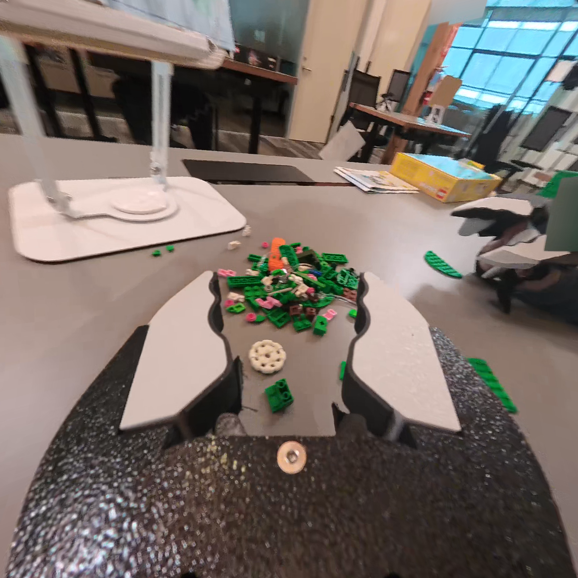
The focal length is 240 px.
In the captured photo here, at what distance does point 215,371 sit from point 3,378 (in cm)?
16.6

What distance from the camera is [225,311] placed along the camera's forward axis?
0.705ft

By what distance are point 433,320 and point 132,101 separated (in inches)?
82.40

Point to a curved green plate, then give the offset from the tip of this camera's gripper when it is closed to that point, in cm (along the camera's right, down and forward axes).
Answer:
[442, 264], offset (22.9, -2.7, 21.8)

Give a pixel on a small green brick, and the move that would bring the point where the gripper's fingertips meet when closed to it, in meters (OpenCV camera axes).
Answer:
(279,394), offset (-0.007, 0.080, 0.019)

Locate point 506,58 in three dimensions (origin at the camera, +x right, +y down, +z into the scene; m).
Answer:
(4.138, -4.384, 4.614)

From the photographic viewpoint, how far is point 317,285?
24.3 centimetres

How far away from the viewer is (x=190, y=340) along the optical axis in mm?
82

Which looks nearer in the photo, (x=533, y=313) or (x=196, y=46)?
(x=196, y=46)

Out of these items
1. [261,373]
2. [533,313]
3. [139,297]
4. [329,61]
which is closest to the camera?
[261,373]

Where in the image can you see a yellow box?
[444, 181]

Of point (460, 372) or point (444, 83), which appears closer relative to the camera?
point (460, 372)

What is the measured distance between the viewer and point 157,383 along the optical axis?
0.221ft

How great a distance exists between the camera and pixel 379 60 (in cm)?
389.4

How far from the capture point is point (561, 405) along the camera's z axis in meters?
0.216

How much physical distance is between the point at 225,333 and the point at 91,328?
0.095m

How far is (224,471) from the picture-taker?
0.155 feet

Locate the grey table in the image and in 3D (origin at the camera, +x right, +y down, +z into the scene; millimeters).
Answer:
[94,312], at (-150, 18, 187)

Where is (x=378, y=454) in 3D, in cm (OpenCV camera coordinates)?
(1.9, 3.4, 5.0)

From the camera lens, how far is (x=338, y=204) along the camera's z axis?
45.9 centimetres

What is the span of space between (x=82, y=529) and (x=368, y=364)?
0.232 feet
